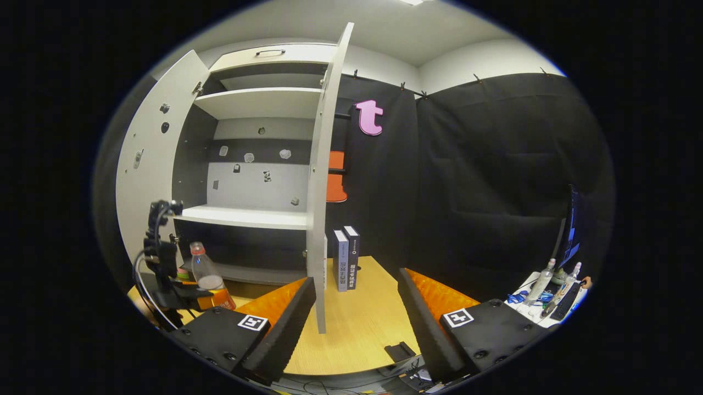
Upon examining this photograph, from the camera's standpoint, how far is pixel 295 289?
11.8 cm

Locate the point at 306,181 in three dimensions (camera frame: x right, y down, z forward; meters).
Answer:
(-0.205, -0.104, 0.761)

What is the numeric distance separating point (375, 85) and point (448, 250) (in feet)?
4.475

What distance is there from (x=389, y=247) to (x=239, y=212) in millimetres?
947

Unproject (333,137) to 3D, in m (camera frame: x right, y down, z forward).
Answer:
(-0.113, -0.433, 0.983)

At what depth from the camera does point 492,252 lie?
666 mm

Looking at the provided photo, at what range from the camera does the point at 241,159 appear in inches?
26.01

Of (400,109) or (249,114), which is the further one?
(400,109)

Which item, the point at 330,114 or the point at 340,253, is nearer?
the point at 330,114

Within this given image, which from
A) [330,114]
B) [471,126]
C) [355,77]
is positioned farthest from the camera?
[355,77]

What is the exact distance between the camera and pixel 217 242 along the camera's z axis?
0.630m

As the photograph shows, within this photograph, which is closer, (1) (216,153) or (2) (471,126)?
(1) (216,153)

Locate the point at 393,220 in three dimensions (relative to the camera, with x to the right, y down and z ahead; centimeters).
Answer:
(27.4, 14.3, 112.8)

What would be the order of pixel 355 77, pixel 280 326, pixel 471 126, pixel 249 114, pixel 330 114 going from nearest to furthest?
1. pixel 280 326
2. pixel 330 114
3. pixel 249 114
4. pixel 471 126
5. pixel 355 77

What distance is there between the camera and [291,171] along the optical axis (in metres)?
0.739

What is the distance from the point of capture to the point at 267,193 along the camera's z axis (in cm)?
72.1

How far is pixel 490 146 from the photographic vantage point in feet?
2.197

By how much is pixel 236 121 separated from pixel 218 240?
64.3 cm

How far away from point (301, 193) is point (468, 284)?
3.532 ft

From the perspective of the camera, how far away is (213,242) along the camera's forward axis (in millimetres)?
619

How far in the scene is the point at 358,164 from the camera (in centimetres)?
103.8

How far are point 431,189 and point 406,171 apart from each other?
0.700 feet

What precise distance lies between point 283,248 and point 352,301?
0.426 m
